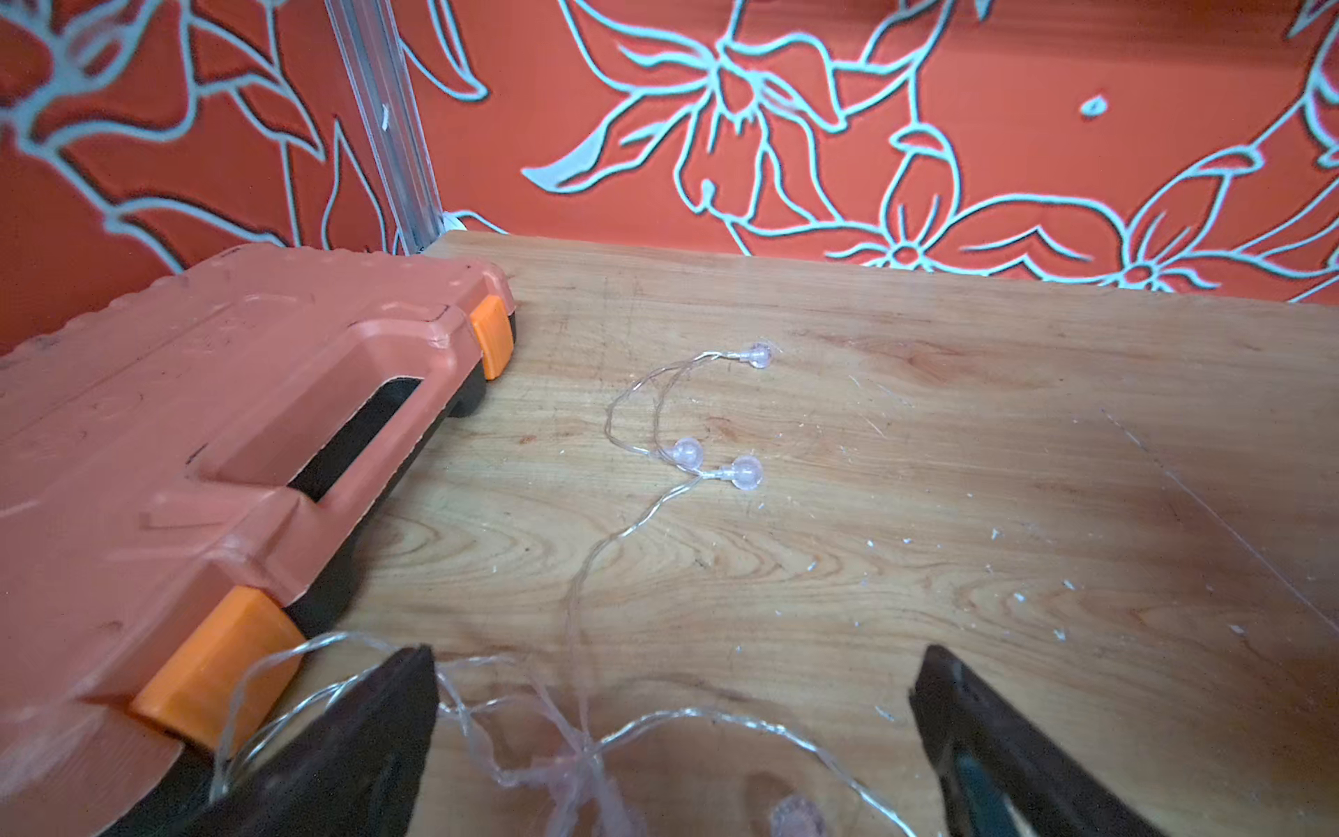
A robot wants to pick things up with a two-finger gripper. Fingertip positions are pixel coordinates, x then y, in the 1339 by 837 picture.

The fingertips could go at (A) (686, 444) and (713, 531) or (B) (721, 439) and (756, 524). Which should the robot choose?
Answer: B

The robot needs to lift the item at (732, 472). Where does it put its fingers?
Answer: [[722, 453], [734, 504]]

